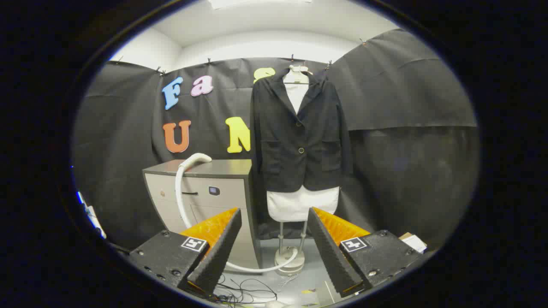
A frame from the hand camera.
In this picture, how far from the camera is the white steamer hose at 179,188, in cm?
around 39.4 centimeters
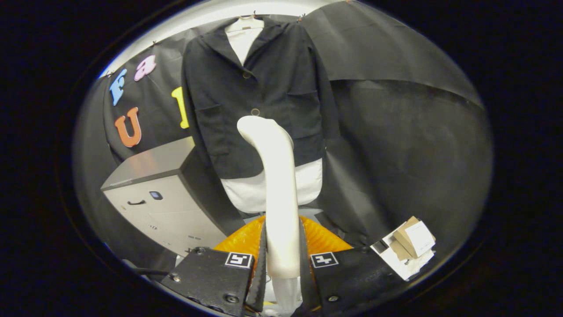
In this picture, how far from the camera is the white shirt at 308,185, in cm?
around 45.6 centimeters
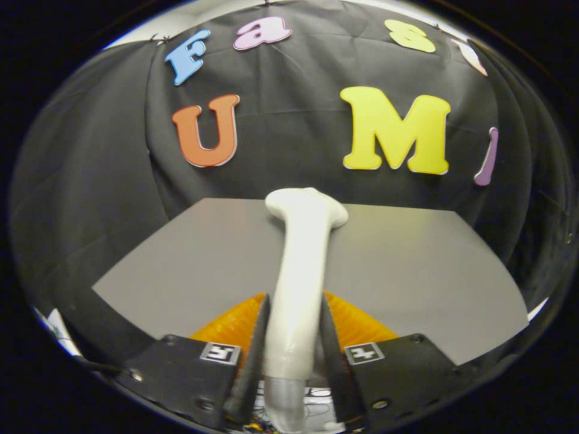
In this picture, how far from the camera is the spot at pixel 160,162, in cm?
around 58.6 centimeters
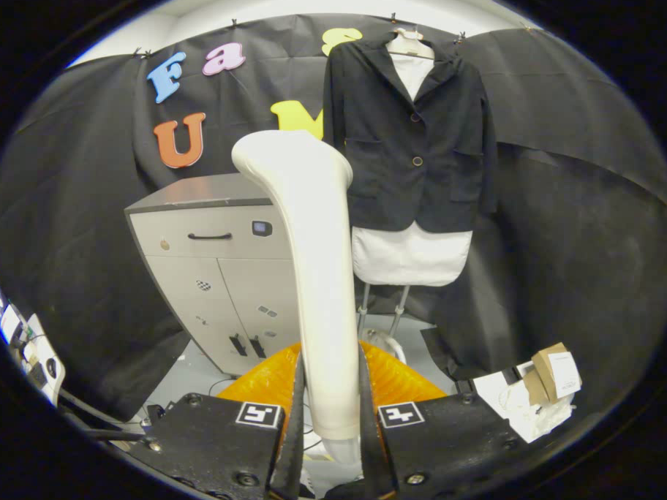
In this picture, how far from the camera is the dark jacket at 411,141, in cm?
around 47.3 centimeters
